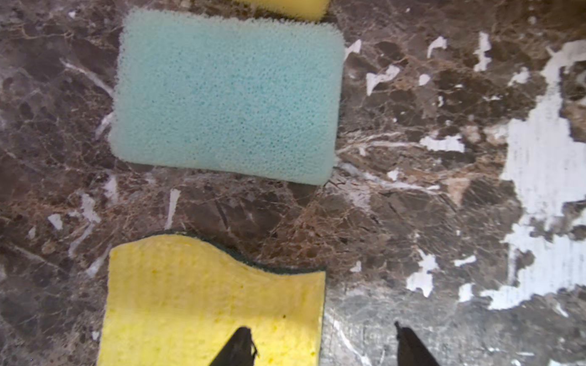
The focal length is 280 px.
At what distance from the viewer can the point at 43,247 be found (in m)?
0.188

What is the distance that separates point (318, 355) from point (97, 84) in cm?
19.1

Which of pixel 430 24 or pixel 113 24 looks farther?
pixel 113 24

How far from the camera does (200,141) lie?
14.3 cm

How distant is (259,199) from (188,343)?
0.075m

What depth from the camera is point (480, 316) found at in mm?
140

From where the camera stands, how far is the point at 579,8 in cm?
13.4

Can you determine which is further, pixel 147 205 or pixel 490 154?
pixel 147 205

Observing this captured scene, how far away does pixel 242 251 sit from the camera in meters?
0.166

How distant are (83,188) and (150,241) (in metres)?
0.067

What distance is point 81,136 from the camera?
18.4 cm

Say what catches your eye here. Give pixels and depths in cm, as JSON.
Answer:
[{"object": "yellow sponge", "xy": [209, 306], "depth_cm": 14.4}, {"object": "teal sponge", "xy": [226, 98], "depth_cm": 14.0}]

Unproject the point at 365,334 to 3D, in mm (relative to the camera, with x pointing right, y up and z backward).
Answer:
(40, -78, -152)

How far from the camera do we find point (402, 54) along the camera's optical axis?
0.150m

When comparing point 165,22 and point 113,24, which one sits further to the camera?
point 113,24

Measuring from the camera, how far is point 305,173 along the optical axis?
0.437 ft

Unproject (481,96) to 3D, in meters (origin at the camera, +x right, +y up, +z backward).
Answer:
(0.103, 0.044, -0.142)
